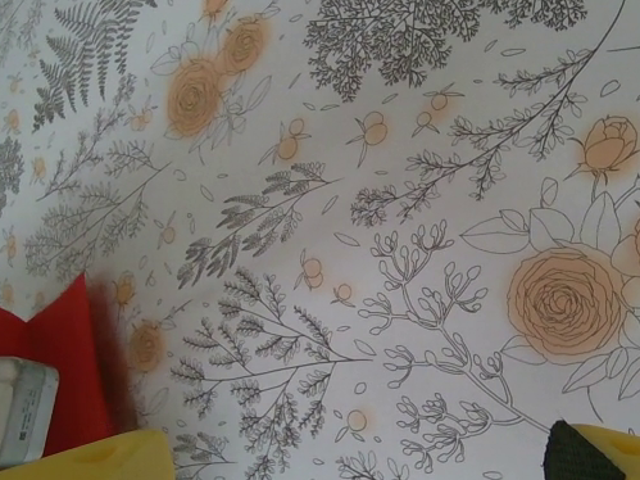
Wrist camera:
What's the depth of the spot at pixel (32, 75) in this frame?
Its depth is about 38.8 centimetres.
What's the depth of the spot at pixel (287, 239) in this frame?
Its depth is about 24.0 centimetres.
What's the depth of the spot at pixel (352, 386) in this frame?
Its depth is about 21.2 centimetres.
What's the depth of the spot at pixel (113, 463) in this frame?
Its depth is about 7.6 centimetres.
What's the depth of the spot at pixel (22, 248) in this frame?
Its depth is about 37.1 centimetres.
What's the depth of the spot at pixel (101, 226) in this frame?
Its depth is about 32.2 centimetres.
